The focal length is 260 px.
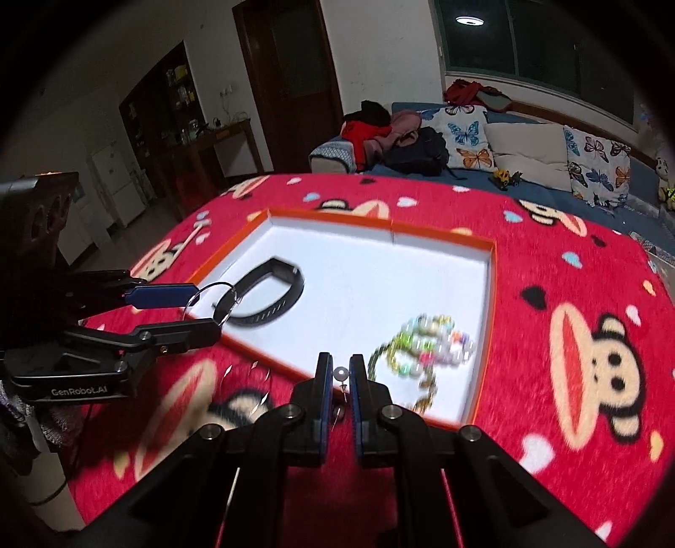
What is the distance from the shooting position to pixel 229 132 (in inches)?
75.51

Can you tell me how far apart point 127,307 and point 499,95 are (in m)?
2.15

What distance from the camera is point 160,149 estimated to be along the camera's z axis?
3.06 metres

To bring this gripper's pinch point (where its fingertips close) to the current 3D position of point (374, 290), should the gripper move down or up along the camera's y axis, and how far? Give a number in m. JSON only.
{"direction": "up", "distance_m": 0.038}

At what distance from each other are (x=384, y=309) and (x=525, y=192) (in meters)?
1.34

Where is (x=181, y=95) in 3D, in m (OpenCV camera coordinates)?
(-1.987, -2.482, 2.108)

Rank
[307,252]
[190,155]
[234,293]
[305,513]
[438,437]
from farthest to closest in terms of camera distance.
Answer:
[190,155]
[307,252]
[234,293]
[305,513]
[438,437]

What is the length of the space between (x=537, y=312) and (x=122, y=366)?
31.2 cm

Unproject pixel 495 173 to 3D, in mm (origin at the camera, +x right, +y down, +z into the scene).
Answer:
(867, -649, 1132)

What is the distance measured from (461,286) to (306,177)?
1.377ft

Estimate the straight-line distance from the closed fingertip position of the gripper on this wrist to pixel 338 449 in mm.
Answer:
75

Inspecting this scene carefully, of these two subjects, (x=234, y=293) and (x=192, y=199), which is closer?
(x=234, y=293)

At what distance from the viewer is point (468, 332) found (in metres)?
0.20

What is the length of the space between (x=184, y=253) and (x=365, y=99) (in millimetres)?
1916

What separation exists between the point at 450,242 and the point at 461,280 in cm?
4.5

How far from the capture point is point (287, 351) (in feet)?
0.70

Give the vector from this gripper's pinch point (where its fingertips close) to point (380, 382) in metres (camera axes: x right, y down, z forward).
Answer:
(0.030, 0.031, 0.053)

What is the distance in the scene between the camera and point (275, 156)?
2.32 meters

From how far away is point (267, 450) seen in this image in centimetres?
6.2

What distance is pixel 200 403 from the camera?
187mm

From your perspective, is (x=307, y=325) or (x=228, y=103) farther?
(x=228, y=103)

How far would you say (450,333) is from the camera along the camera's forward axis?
0.646ft

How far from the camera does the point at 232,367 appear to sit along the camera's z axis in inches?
8.32

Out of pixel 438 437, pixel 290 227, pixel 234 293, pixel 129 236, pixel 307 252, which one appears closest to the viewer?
pixel 438 437

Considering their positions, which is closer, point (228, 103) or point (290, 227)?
point (290, 227)

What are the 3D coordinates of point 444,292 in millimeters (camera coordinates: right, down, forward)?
(100, 1, 231)

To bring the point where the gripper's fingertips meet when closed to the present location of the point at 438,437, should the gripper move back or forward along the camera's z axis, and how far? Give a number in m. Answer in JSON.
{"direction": "back", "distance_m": 0.058}
